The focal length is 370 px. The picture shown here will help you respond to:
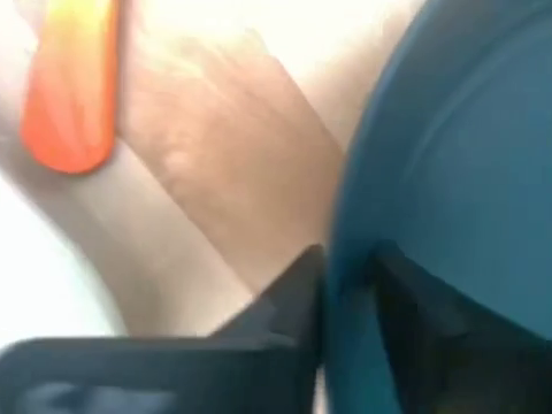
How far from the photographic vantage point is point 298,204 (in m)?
0.108

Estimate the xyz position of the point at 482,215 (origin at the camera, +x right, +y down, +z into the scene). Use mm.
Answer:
(57, 2, 100)

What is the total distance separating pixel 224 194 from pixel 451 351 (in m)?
0.070

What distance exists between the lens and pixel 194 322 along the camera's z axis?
11.7cm

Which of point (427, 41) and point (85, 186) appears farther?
point (85, 186)

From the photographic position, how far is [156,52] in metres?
0.097

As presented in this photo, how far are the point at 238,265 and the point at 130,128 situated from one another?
0.157 feet

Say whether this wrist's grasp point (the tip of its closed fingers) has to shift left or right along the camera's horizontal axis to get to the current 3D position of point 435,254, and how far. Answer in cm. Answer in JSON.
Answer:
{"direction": "right", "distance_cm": 2.5}

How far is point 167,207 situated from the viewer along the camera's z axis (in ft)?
0.354

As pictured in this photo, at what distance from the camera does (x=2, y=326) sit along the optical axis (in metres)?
0.115

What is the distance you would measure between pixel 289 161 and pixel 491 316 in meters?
0.063

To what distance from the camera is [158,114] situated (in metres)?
0.101

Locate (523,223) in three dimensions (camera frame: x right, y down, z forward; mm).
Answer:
(70, 5, 101)

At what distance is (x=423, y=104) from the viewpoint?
9.1 cm

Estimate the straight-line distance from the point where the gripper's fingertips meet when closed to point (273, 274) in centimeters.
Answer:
2.1

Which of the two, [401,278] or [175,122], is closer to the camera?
[401,278]

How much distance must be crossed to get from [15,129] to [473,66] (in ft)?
0.383

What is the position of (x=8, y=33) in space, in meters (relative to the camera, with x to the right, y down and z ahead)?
(-0.064, -0.042, 0.095)

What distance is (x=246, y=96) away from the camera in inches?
3.95

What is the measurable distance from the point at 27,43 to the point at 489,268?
13.5 centimetres

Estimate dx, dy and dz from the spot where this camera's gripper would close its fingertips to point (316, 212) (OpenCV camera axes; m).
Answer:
(-0.008, -0.016, 0.000)

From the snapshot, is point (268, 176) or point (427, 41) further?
point (268, 176)

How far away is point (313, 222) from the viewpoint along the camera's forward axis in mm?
109

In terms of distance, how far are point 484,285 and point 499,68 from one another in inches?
2.37
